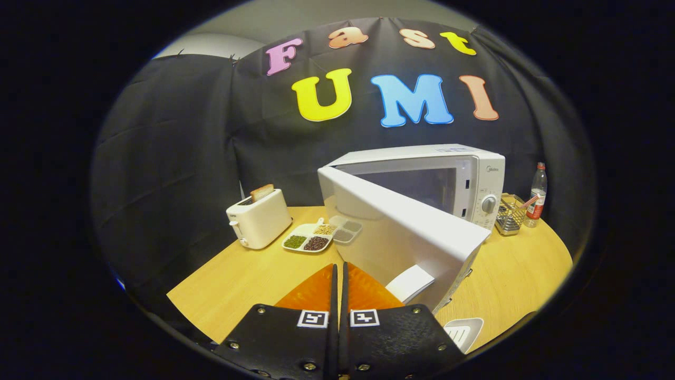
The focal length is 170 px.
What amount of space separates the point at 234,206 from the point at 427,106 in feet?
2.85

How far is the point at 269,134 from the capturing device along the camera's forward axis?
79.6 cm

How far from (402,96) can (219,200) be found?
107.7 cm

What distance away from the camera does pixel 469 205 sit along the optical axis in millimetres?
295

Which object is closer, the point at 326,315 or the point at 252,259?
the point at 326,315

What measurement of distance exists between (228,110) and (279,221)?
2.781 ft

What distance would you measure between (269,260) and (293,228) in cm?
19.7

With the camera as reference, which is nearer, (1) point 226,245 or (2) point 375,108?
(2) point 375,108

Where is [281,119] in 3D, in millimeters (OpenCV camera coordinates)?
(-312, -455, 761)

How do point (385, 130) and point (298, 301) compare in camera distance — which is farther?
point (385, 130)

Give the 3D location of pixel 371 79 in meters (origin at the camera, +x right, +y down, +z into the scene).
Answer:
(0.132, -0.612, 0.603)

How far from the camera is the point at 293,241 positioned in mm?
513

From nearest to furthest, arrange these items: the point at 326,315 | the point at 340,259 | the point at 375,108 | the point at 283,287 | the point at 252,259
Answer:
the point at 326,315, the point at 283,287, the point at 340,259, the point at 252,259, the point at 375,108

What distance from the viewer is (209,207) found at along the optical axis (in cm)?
70.3

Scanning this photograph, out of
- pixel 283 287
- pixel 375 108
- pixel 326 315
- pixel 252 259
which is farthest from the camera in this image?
pixel 375 108

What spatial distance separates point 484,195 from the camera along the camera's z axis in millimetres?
265

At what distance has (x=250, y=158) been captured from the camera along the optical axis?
33.51 inches

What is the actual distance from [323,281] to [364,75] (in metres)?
0.87

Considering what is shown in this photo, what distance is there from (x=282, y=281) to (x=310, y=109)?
2.638 ft

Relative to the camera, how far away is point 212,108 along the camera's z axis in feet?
2.08

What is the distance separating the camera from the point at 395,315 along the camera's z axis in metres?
0.06

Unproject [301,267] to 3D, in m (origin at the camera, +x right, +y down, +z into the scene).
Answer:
(-0.102, 0.204, 0.395)

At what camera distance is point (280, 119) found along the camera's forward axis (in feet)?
2.50
